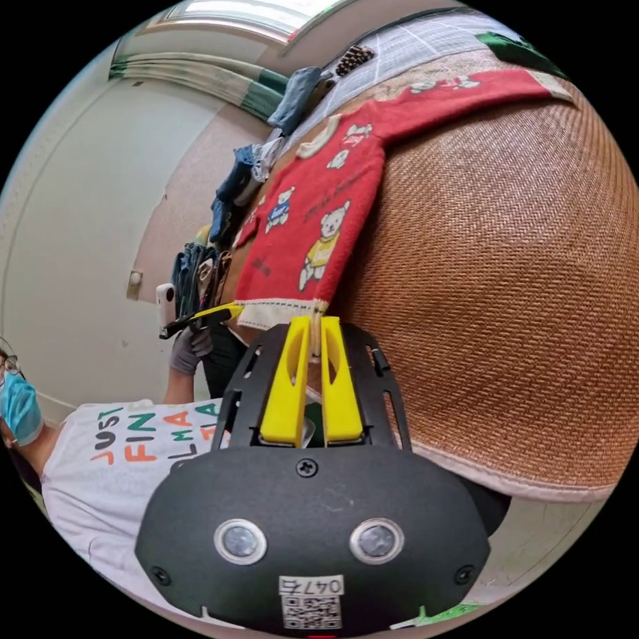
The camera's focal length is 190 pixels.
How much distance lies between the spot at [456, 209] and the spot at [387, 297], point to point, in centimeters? 12.1 cm
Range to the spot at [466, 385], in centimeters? 12.9 cm
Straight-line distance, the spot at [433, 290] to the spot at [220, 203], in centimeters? 117.7 cm
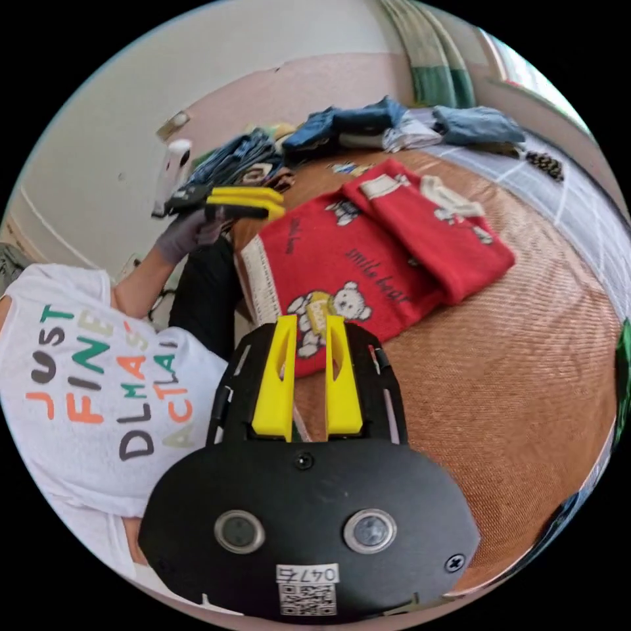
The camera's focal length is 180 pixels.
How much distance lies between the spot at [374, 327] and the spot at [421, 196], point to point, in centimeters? 35.6 cm
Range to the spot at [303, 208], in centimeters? 47.5 cm
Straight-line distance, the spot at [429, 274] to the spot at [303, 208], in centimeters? 38.5 cm
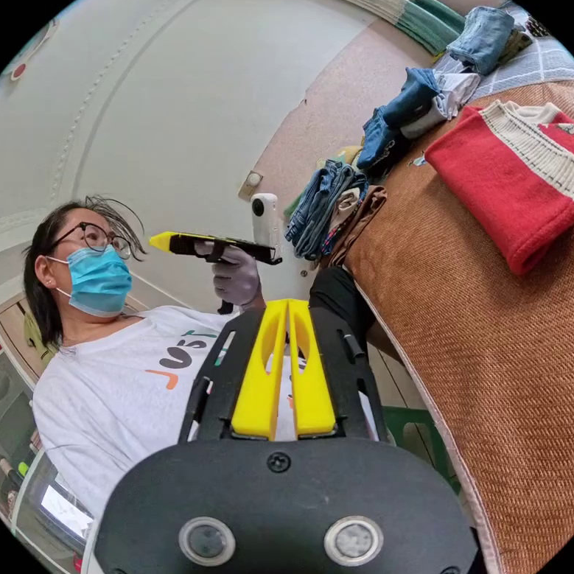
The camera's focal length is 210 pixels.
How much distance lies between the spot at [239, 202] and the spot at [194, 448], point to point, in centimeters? 168.3 cm
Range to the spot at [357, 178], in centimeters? 77.1 cm
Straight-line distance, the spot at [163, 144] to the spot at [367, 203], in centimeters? 173.6 cm
